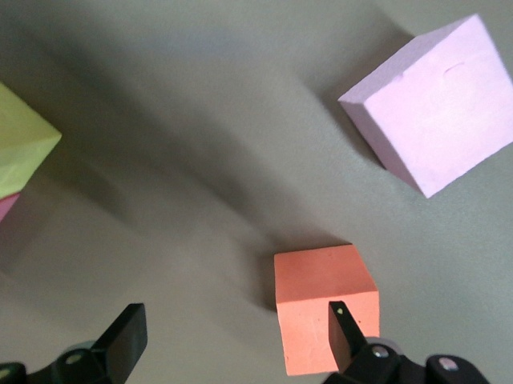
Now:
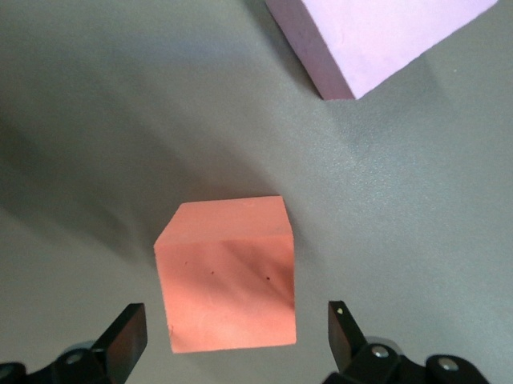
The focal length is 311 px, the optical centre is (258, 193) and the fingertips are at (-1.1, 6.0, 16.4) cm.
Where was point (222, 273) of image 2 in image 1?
[326, 320]
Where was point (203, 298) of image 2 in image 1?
[311, 338]
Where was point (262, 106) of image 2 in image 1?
[336, 178]
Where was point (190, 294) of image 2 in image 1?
[301, 335]
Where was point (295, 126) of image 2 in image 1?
[364, 192]
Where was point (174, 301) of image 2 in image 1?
[289, 340]
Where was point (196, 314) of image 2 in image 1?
[306, 348]
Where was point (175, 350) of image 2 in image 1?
[289, 373]
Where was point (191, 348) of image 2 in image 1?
[301, 371]
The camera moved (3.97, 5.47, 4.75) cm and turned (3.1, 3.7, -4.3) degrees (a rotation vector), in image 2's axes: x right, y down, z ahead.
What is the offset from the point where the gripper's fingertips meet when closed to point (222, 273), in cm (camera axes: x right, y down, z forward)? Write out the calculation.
Match in image 1: (326, 320)
Lens distortion: small
Without the rotation = (326, 320) rotated by (-3.1, -3.7, 4.3) degrees = (296, 343)
Shift in x = 296 - 222 = 74 px
Pixels from centre = 296 - 258 = 38 px
Depth = (focal length · move right - pixels from centre · move ahead) / shift = (311 · 3.97 - 38 · 4.75) / 74 = (1234.67 - 180.5) / 74 = 1054.17 / 74 = 14.2 cm
Right of the camera = (x - centre x) · depth / focal length = (222 - 258) · 14.2 / 311 = -1.6 cm
Down from the camera = (y - centre y) · depth / focal length = (273 - 193) · 14.2 / 311 = 3.7 cm
From the fingertips = (right, down, depth) - fingertips = (-1.6, 3.7, 14.2) - (-1.1, 6.0, 16.4) = (-0.5, -2.3, -2.2) cm
Between the fingers? no
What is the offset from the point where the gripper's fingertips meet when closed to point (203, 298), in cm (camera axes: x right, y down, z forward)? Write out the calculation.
Match in image 1: (311, 338)
Lens distortion: small
Without the rotation = (311, 338) rotated by (-3.1, -3.7, 4.3) degrees = (280, 361)
Shift in x = 280 - 203 = 77 px
Pixels from centre = 280 - 258 = 22 px
Depth = (focal length · move right - pixels from centre · move ahead) / shift = (311 · 3.97 - 22 · 4.75) / 77 = (1234.67 - 104.5) / 77 = 1130.17 / 77 = 14.7 cm
Right of the camera = (x - centre x) · depth / focal length = (203 - 258) · 14.7 / 311 = -2.6 cm
Down from the camera = (y - centre y) · depth / focal length = (298 - 193) · 14.7 / 311 = 5.0 cm
From the fingertips = (right, down, depth) - fingertips = (-2.6, 5.0, 14.7) - (-1.1, 6.0, 16.4) = (-1.5, -1.0, -1.7) cm
Between the fingers? maybe
